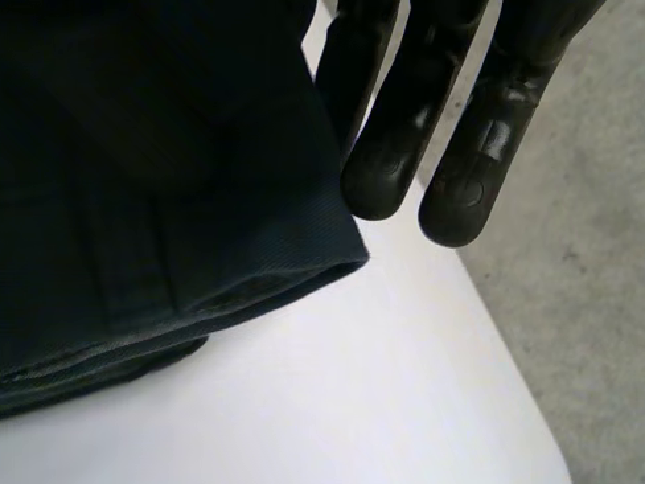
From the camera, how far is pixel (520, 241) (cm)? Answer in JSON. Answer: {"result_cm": 59}
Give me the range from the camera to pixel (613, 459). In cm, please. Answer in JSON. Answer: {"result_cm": 60}
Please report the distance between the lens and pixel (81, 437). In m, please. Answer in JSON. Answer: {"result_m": 0.17}
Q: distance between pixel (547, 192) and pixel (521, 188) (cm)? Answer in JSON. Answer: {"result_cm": 3}
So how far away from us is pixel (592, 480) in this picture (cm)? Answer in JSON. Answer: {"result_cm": 61}
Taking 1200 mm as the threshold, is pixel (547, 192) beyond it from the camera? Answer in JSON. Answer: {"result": false}
